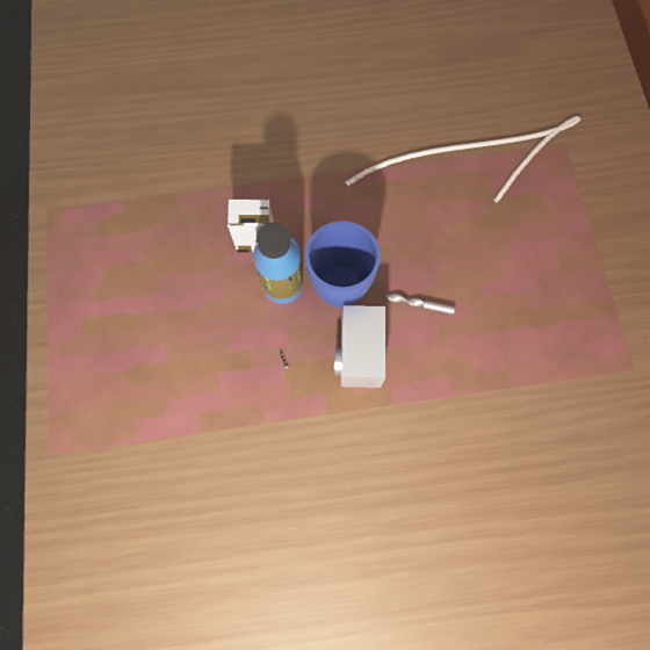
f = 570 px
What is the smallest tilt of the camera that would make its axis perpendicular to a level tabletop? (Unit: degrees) approximately 16°
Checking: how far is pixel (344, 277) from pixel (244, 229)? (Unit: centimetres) approximately 12cm
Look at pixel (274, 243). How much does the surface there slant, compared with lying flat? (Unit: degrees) approximately 0°
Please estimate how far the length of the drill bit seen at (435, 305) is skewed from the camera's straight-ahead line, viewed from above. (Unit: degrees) approximately 76°
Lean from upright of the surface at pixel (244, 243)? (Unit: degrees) approximately 0°
